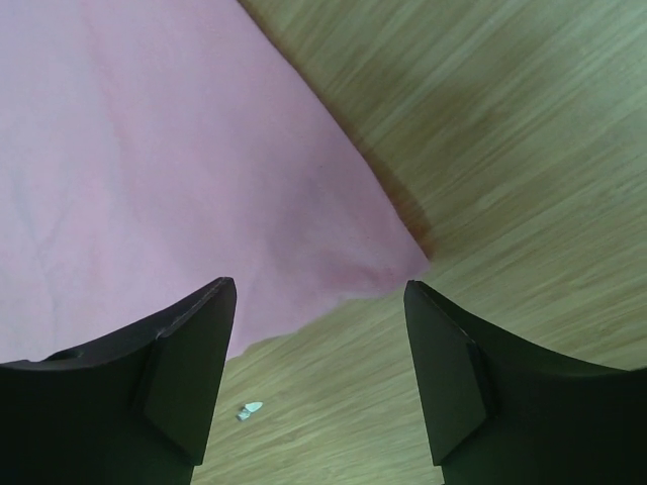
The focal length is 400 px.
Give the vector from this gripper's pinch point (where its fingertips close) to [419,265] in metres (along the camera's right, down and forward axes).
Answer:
(0.042, -0.008, 0.016)

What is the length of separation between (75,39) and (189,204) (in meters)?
0.091

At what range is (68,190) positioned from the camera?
0.229 m

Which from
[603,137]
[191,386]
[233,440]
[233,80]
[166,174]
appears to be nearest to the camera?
[191,386]

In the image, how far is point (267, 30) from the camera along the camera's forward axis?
148mm

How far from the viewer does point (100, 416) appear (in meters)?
0.062

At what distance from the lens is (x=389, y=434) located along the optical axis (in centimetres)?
21.7

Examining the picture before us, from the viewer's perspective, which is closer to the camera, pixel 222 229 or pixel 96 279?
pixel 222 229

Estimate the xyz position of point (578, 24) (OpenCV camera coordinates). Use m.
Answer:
(0.074, -0.063, 0.114)

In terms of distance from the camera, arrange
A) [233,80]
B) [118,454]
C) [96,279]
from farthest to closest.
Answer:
[96,279] → [233,80] → [118,454]

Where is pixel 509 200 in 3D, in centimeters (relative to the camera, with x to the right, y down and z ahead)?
(6.6, -1.5, 14.2)

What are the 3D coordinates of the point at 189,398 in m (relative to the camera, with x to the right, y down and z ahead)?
(-0.035, 0.040, 0.101)

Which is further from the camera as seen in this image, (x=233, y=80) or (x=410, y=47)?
(x=233, y=80)

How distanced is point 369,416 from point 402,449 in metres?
0.027

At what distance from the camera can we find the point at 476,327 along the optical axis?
0.314 feet

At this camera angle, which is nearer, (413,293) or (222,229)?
(413,293)

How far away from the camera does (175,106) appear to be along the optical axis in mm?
177

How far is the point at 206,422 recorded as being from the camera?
0.384 ft

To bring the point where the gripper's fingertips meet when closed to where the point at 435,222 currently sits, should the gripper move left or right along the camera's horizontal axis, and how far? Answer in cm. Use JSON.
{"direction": "right", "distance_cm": 4.6}

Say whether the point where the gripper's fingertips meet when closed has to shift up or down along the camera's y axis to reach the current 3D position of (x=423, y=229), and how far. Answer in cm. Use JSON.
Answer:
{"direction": "up", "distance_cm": 2.3}

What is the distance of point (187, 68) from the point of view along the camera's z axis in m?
0.167

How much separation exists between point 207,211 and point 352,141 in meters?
0.084

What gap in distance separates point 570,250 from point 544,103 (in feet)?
0.174

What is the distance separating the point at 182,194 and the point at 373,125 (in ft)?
0.341

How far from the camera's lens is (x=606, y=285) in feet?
0.465

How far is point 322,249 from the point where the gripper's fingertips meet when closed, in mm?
34

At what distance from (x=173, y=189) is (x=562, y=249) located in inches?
6.84
